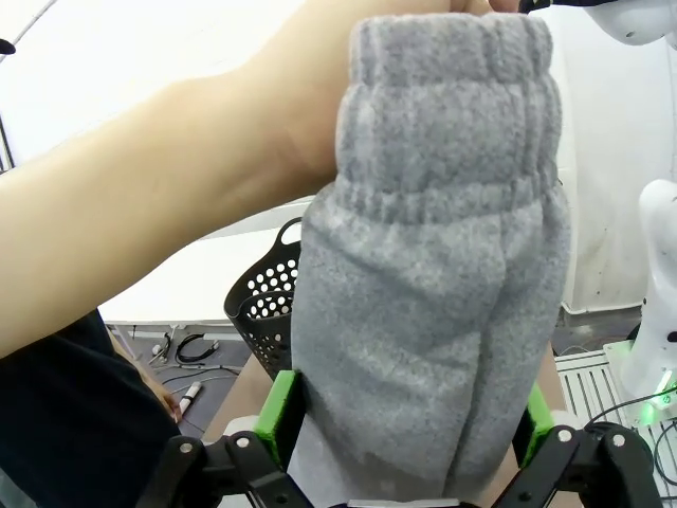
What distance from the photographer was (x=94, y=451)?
0.463m

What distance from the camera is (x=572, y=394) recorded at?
24.39 inches

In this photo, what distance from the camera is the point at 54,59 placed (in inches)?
66.33

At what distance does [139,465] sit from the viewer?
0.533 m

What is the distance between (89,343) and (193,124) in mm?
580

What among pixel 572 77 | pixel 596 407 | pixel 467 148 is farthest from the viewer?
pixel 572 77

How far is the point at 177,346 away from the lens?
2.479m

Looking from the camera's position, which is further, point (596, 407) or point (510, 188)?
point (596, 407)

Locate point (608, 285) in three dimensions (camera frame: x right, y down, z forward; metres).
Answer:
(1.363, 0.136, 1.583)

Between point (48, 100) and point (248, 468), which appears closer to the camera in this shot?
point (248, 468)

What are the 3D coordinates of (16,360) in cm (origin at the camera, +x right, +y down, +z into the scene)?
(-44.1, 14.0, 37.7)

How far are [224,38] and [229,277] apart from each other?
1.155 m

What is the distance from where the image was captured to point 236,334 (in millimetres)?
2451

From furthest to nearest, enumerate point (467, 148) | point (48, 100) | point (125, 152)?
1. point (48, 100)
2. point (125, 152)
3. point (467, 148)

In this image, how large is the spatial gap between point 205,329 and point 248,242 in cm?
139.9

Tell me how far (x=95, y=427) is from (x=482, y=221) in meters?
0.638

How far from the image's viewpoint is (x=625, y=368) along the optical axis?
1.903ft

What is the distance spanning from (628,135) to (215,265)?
69.76 inches

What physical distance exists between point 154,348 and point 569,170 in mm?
2769

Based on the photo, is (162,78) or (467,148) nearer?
(467,148)

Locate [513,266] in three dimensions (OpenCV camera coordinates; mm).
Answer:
(39, 2, 79)

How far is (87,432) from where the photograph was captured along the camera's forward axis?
460 mm

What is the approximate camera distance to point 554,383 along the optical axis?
513mm
